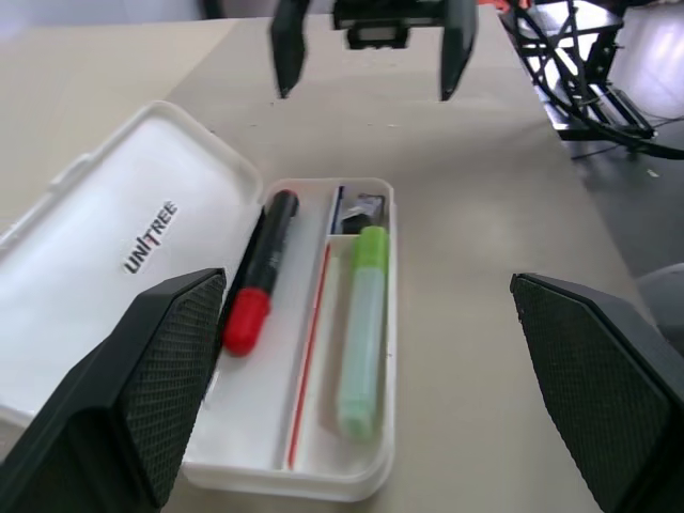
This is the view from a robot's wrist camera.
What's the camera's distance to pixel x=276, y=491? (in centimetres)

17.2 centimetres

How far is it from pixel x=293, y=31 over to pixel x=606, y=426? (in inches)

8.9 inches

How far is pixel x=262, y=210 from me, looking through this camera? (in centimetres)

28.4 centimetres

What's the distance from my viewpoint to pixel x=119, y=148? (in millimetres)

233 millimetres

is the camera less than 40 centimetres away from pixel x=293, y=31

Yes

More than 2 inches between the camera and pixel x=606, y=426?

Yes

